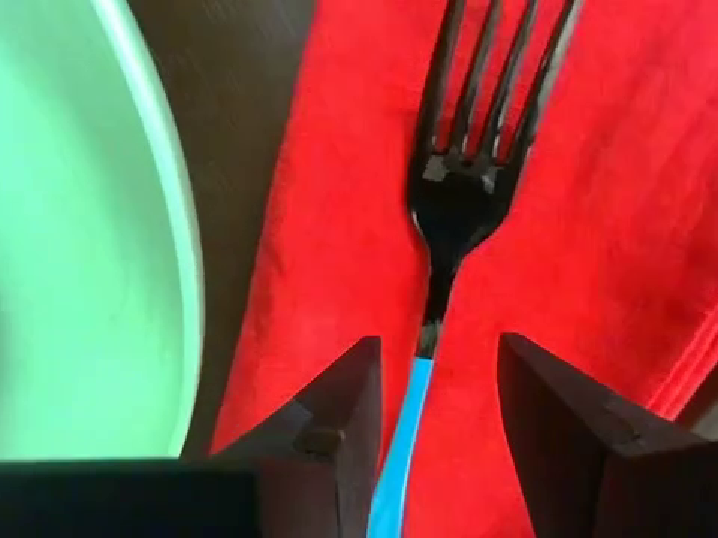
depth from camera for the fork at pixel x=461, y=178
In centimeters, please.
Around 11.0 cm

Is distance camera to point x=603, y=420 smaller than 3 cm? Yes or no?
No

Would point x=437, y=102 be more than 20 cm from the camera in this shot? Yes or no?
No

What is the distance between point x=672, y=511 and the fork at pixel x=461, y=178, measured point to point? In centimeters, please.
Around 7.9 cm

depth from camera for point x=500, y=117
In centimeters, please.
Around 10.5 cm

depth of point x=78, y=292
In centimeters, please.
Around 14.0 cm

